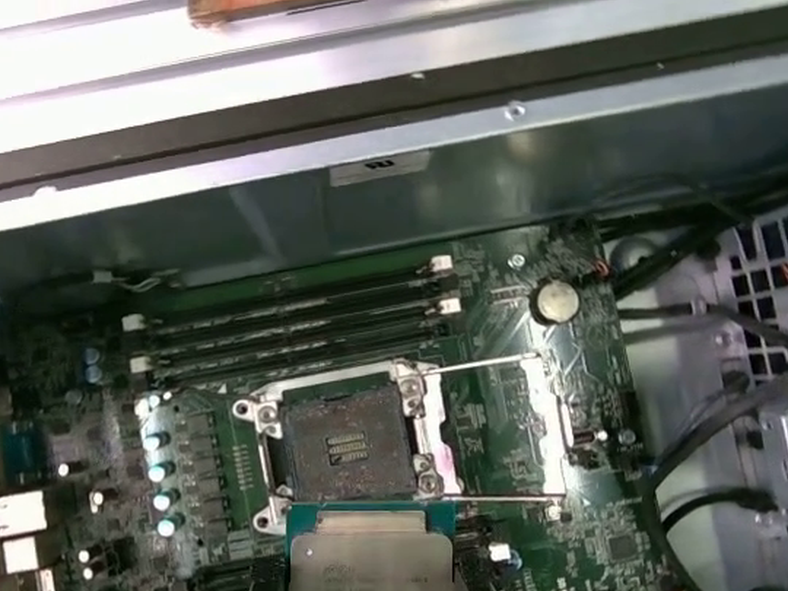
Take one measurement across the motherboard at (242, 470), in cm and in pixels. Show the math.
Real size ≈ 29.4 cm
Opposite edges: (13, 494), (640, 429)
Size in pixels = sqrt((640 - 13)^2 + (494 - 429)^2) = 630 px
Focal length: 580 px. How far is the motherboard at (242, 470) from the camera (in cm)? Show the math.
Distance = focal length * real size / size in pixels = 580 * 29.4 / 630 = 27.1 cm
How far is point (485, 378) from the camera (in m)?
0.283
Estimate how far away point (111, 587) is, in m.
0.278
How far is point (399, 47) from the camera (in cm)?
30.8
